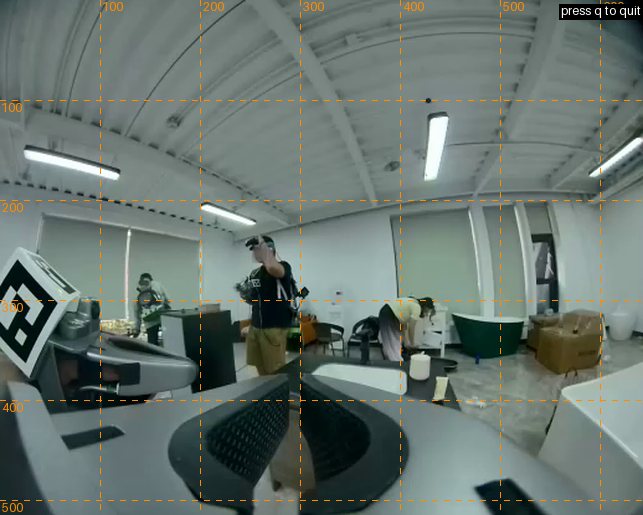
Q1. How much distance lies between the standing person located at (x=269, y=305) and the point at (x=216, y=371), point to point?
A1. 0.67 m

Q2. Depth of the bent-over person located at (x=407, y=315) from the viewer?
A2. 2.33 m

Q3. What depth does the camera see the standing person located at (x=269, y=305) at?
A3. 1.49 m

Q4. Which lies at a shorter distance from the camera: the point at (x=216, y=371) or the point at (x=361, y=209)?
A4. The point at (x=216, y=371)

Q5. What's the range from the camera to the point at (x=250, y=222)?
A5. 3.37 m

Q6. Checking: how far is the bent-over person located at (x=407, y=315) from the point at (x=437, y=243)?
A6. 1.79 m

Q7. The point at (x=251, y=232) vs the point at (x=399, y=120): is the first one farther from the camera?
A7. Yep

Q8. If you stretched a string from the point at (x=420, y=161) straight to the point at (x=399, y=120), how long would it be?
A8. 0.93 m

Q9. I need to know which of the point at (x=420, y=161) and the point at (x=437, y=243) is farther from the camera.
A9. The point at (x=437, y=243)

